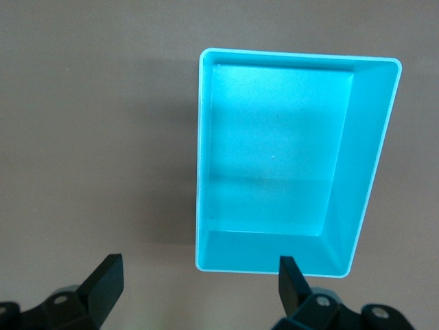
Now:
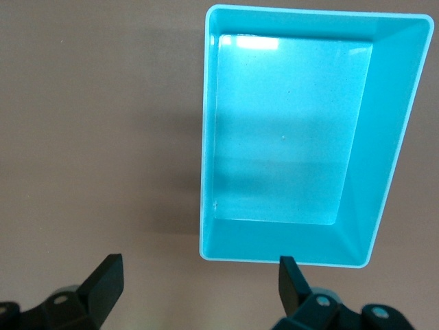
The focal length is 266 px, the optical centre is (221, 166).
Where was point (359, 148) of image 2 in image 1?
[342, 167]
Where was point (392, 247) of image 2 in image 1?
[374, 255]
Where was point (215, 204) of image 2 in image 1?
[210, 217]
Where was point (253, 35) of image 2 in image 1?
[245, 65]
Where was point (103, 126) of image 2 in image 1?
[106, 147]
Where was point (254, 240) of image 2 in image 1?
[246, 252]
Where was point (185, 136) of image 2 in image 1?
[182, 155]
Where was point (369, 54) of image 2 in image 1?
[350, 82]
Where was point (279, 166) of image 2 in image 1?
[269, 182]
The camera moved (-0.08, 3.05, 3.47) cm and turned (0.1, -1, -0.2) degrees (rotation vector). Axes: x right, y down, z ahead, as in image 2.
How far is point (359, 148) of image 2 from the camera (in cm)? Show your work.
Match in image 1: (342, 167)
Lens distortion: small
With the camera's turn undone = (342, 167) rotated by (-0.1, 1, 0.2) degrees = (348, 168)
Disparity in y = 168 - 148 = 20 px
Pixels from centre = 168 - 166 = 2 px
Depth = (focal length * move down - pixels from centre * move ahead) / disparity = (266 * 3.05 - 2 * 3.47) / 20 = (811.3 - 6.94) / 20 = 804.36 / 20 = 40.2 cm
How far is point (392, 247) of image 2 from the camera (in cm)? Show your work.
Match in image 1: (374, 255)
Lens distortion: small
With the camera's turn undone = (374, 255) rotated by (-0.1, 1, 0.2) degrees = (380, 257)
Disparity in x = 380 - 392 = -12 px
Pixels from centre = 380 - 221 = 159 px
Depth = (focal length * move right - pixels from centre * move ahead) / disparity = (266 * (-0.08) - 159 * 3.47) / (-12) = (-21.28 - 551.73) / (-12) = -573.01 / (-12) = 47.8 cm
